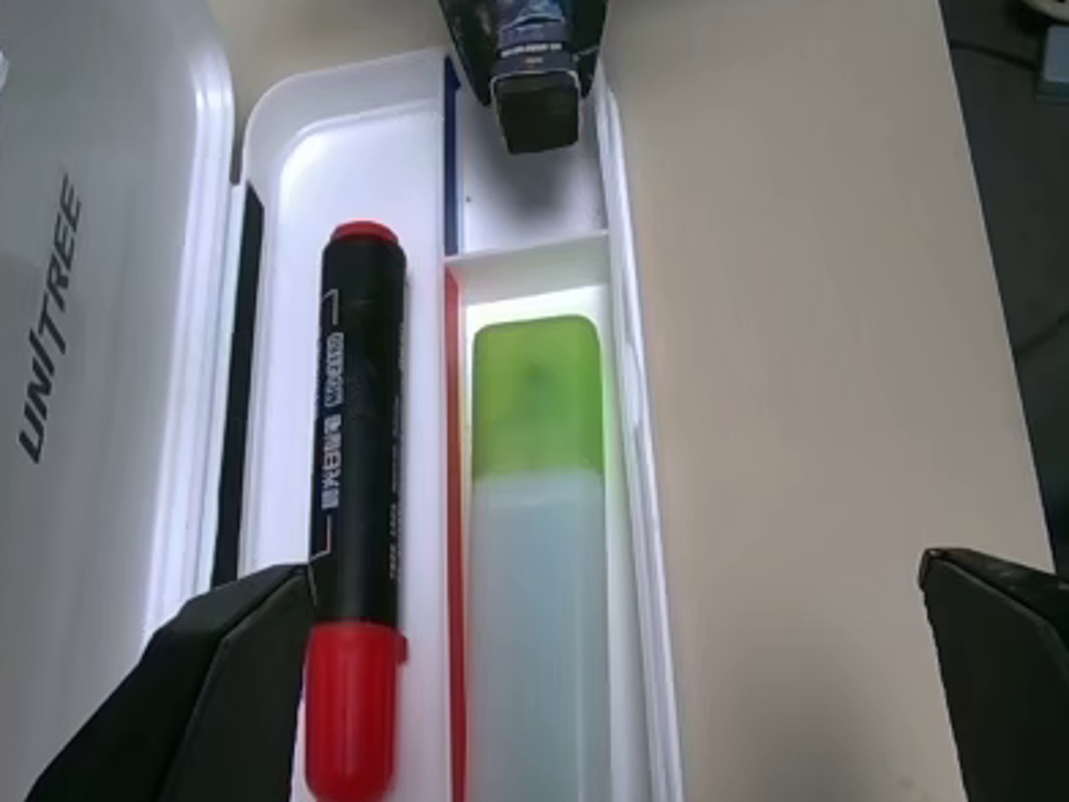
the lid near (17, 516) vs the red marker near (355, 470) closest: The lid
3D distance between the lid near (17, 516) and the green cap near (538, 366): 107 millimeters
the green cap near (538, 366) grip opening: 26 millimeters
